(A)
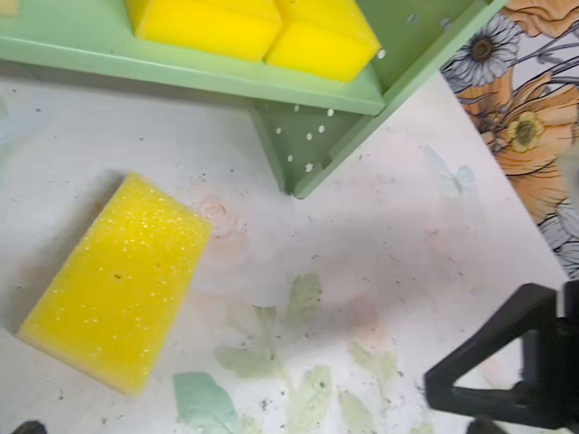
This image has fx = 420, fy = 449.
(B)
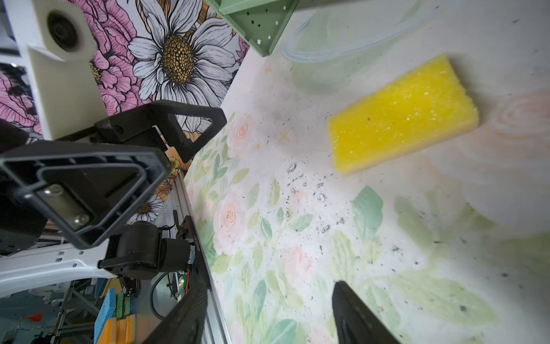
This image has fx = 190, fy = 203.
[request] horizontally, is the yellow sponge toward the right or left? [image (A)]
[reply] left
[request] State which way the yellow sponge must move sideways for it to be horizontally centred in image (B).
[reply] left
